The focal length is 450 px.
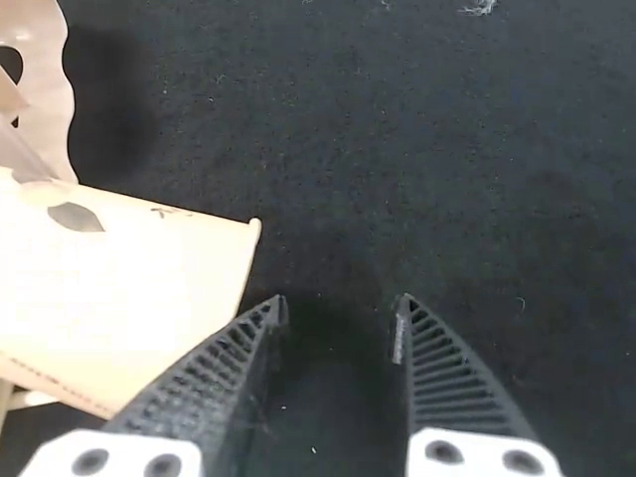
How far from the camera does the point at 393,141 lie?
0.204m

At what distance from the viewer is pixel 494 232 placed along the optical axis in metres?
0.185

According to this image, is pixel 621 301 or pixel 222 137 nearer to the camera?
pixel 621 301

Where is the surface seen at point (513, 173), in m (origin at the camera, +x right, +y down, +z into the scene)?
(0.086, -0.025, 0.194)

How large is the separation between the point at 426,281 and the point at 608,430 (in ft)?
0.261

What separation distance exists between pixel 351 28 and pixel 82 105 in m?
0.141

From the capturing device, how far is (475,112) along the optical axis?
0.208m

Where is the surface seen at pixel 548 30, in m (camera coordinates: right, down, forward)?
(0.117, -0.100, 0.224)

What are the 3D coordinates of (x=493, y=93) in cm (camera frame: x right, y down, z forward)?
(8.4, -6.5, 21.1)

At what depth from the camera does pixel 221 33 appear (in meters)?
0.239

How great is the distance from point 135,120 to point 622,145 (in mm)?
222

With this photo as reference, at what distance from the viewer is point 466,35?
0.743ft

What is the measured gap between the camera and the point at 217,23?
24.2cm

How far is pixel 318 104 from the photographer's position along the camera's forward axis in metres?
0.216

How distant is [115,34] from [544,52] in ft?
0.722

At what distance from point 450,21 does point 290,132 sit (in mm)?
103

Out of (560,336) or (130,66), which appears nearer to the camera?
(560,336)

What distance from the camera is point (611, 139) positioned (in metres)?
0.198

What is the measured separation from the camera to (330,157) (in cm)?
20.4

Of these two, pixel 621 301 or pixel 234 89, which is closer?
pixel 621 301

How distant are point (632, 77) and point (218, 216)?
20.2 centimetres
